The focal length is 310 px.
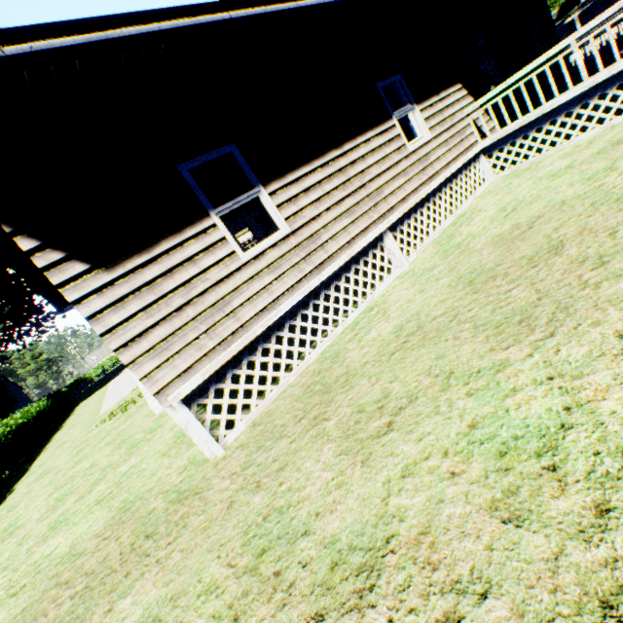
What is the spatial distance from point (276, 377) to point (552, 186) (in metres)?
6.16

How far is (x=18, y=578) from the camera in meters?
4.62

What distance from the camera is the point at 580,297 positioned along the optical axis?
284cm

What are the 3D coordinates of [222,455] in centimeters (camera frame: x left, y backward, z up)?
(121, -424, -196)

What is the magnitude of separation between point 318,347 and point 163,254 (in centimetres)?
279

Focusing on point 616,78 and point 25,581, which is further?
point 616,78

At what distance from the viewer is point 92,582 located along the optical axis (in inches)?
136

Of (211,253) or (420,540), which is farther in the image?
(211,253)

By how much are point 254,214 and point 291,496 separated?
15.0 metres

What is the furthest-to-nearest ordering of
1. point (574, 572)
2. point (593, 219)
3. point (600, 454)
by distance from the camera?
point (593, 219)
point (600, 454)
point (574, 572)

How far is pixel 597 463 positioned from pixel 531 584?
2.38 ft

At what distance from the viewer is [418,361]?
3457 millimetres

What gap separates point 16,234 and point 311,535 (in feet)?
13.9

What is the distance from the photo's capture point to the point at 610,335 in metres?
2.31

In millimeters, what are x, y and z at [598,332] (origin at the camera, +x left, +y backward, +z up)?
(-2209, -2400, -161)

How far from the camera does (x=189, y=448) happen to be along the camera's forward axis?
5109mm

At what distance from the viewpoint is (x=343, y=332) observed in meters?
5.57

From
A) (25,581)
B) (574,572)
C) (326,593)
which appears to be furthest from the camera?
(25,581)

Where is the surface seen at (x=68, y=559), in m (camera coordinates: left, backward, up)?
(3.30, -4.24, -3.37)

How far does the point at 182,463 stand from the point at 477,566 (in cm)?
434

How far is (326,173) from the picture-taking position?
5793 millimetres

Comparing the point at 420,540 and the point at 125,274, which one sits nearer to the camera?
the point at 420,540

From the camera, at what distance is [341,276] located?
19.1 ft
